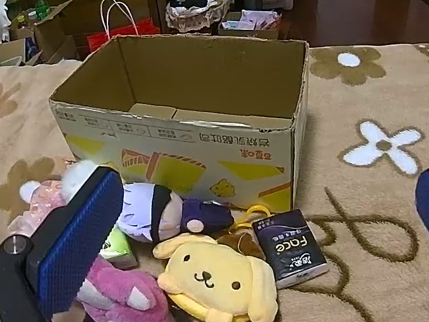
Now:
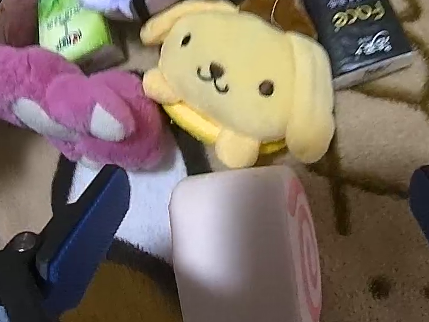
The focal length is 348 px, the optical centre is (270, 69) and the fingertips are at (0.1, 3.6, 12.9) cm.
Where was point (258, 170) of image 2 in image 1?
out of view
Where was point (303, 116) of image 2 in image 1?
[258, 301]
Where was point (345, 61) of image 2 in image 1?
[283, 271]
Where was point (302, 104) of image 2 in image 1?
[257, 295]
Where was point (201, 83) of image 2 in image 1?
[197, 282]
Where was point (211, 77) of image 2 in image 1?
[203, 279]
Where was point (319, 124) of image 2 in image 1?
[268, 305]
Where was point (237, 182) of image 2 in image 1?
out of view
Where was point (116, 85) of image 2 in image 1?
[144, 278]
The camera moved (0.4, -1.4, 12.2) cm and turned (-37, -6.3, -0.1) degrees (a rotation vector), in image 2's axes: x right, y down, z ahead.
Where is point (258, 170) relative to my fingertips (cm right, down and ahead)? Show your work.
In image 1: out of view, so can't triangulate
Depth by eye ≈ 13.1 cm
Right of the camera = (x - centre x) · depth / focal length = (258 - 270) · 13.1 / 348 = -0.5 cm
Down from the camera = (y - centre y) · depth / focal length = (170 - 69) · 13.1 / 348 = 3.8 cm
From the fingertips = (right, down, depth) - fingertips = (-0.5, 3.8, 13.1) - (0.1, 3.6, 12.9) = (-0.6, 0.2, 0.2) cm
Is that point where the fingertips would close? yes
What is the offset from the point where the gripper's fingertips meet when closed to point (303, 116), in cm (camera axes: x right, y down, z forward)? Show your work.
In image 1: (258, 301)
Lens distortion: too large to triangulate
Depth by eye ≈ 14.2 cm
Right of the camera = (x - centre x) · depth / focal length = (303 - 270) · 14.2 / 348 = 1.3 cm
Down from the camera = (y - centre y) · depth / focal length = (116 - 69) · 14.2 / 348 = 1.9 cm
From the fingertips = (right, down, depth) - fingertips = (1.3, 1.9, 14.2) - (0.1, 3.6, 12.9) = (1.2, -1.7, 1.3) cm
Is that point where the fingertips would close? no
